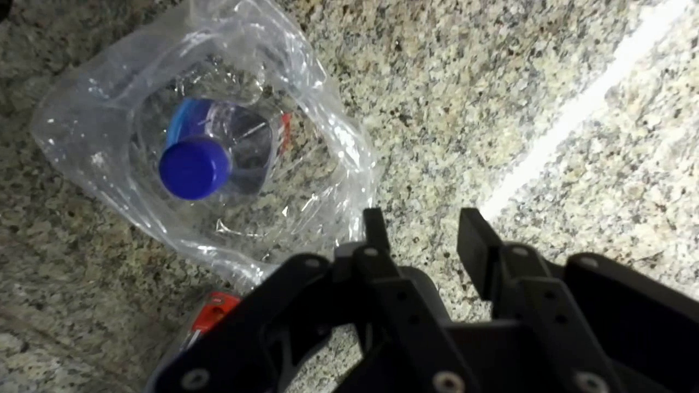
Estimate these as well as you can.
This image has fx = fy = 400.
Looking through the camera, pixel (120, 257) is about 0.400 meters away.
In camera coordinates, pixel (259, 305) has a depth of 0.100 meters.
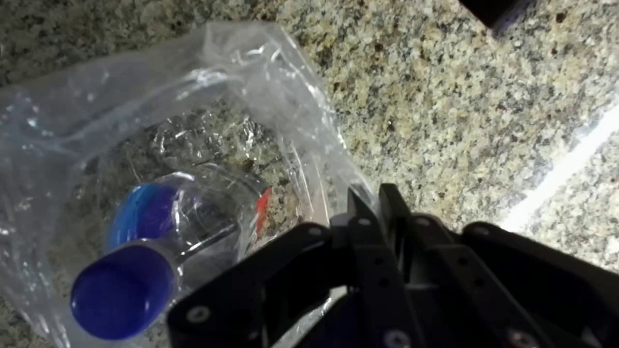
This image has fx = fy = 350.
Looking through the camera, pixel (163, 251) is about 0.145 meters away.
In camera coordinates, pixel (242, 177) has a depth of 0.288 meters.
